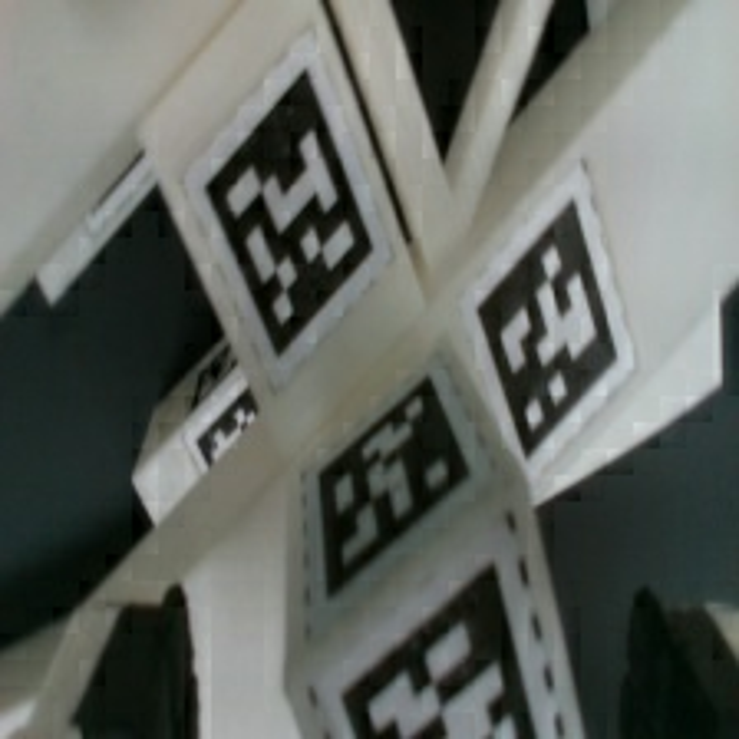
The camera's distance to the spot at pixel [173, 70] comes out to 7.6cm.
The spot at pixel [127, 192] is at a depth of 14.3cm.
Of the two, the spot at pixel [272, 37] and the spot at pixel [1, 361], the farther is the spot at pixel [1, 361].
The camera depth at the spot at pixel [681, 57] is 8.4cm.
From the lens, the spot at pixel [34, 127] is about 7.5cm away.
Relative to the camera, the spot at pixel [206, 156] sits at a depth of 7.9cm.
